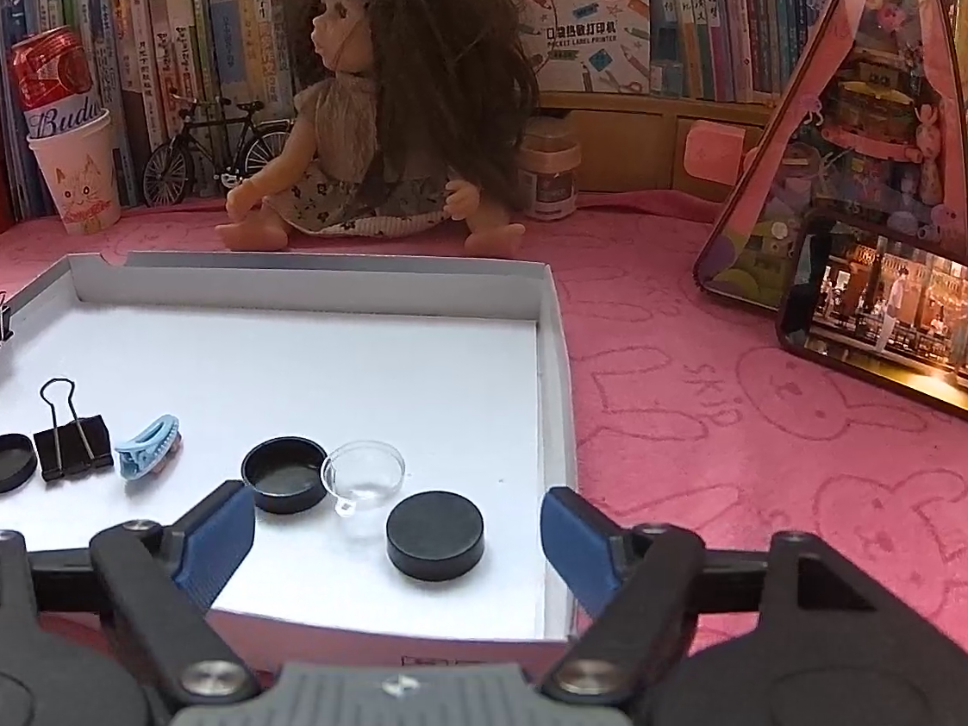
- Could a parallel gripper set to 1.4 cm close around the black puck near <437, 527>? (Y/N)
- N
- Distance of the black puck near <437, 527> from the lens?
- around 21.0 cm
- Length of the straight line joining the black puck near <437, 527> and the phone near <873, 305>?
- around 25.9 cm
